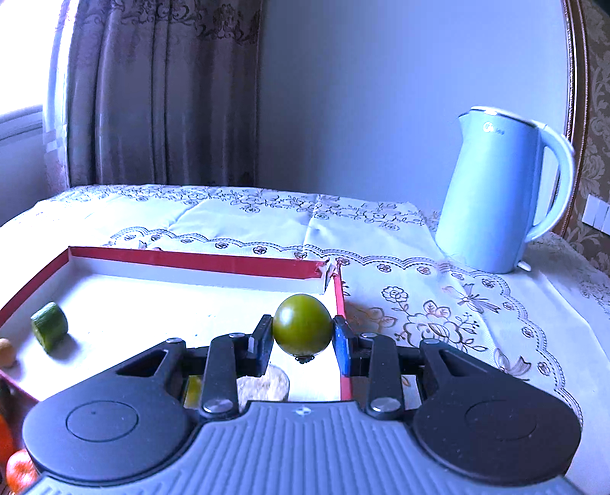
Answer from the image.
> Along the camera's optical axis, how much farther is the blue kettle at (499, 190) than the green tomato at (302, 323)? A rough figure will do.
About 20cm
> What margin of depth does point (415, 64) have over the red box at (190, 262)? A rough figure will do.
About 56cm
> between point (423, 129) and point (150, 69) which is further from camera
Point (423, 129)
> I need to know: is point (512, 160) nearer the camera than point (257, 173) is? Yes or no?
Yes
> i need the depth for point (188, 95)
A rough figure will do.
About 85cm
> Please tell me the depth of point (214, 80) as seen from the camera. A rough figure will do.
About 100cm
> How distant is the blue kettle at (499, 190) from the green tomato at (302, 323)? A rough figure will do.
About 35cm
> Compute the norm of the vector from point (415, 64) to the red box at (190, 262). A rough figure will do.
About 106cm
